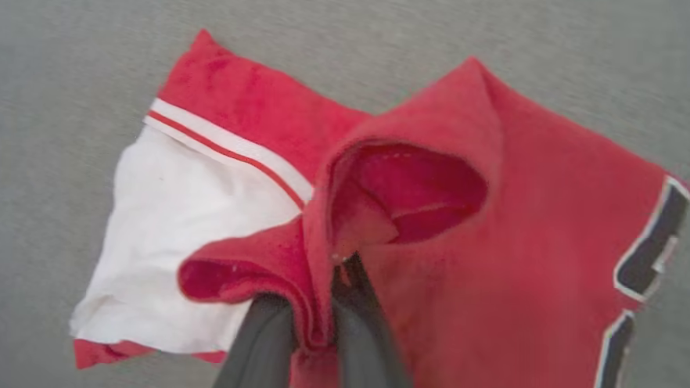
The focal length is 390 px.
<question>For this image, is the surface at [84, 17] less than 60 cm away from the camera?</question>
<answer>yes</answer>
<question>Find the depth of the surface at [83, 80]. Tell me briefly.</question>
<answer>About 24.4 cm from the camera.</answer>
<question>What depth does the camera see the surface at [217, 156] at? Answer in a sentence.</question>
<answer>I'd estimate 20.0 cm.</answer>
